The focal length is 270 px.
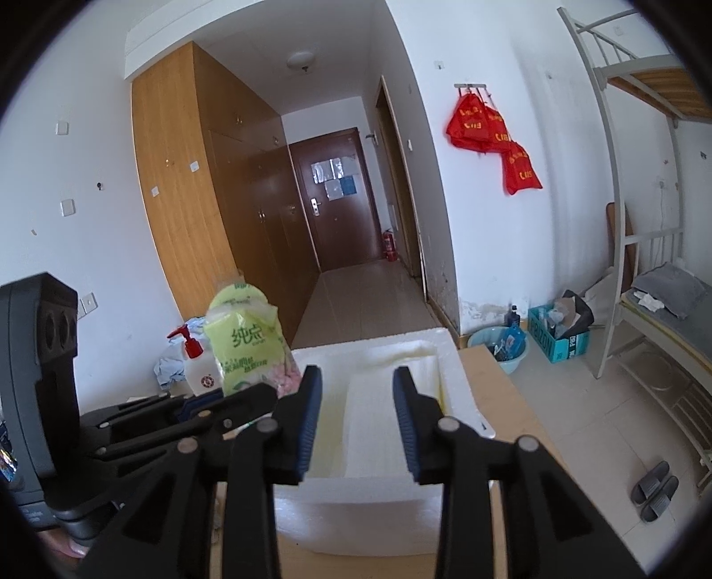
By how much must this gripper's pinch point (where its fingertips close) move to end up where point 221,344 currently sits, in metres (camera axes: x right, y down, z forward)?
(-0.074, -0.014, 0.004)

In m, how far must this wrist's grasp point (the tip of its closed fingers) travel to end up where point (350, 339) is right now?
2.023

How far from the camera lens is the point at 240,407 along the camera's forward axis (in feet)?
0.422

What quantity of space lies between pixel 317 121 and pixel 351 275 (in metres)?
2.327

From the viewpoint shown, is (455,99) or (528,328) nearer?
(455,99)

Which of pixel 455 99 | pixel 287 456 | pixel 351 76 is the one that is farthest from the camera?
pixel 351 76

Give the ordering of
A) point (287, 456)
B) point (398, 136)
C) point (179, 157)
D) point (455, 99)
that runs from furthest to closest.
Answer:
1. point (398, 136)
2. point (179, 157)
3. point (455, 99)
4. point (287, 456)

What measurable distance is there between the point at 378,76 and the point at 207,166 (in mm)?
1668

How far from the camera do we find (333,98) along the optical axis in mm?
3034

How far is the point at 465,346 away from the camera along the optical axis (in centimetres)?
164.4

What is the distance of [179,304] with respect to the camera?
163.5 cm

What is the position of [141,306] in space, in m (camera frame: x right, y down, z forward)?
(-1.307, 0.018, 1.276)

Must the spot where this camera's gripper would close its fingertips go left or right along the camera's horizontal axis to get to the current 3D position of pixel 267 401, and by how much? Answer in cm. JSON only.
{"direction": "left", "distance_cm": 5.3}

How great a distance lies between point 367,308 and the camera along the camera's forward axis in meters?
2.599

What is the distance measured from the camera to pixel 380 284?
3.118m

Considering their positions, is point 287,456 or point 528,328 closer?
point 287,456

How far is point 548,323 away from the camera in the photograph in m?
1.324

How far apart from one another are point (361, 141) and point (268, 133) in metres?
1.415

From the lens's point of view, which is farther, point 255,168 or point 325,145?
point 325,145

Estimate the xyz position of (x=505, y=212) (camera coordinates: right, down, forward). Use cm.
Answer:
(84.3, -51.4, 131.8)

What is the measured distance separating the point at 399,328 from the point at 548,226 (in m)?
1.334

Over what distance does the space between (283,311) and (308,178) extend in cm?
230.4

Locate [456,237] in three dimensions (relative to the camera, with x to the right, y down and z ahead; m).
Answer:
(0.541, -0.358, 1.385)

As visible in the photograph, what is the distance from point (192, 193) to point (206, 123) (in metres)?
0.483

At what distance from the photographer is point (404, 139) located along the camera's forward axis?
171.4cm

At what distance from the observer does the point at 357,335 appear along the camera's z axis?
2.180 m

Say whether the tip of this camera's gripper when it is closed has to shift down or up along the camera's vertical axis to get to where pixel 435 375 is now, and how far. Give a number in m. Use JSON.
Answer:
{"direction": "down", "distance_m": 0.031}
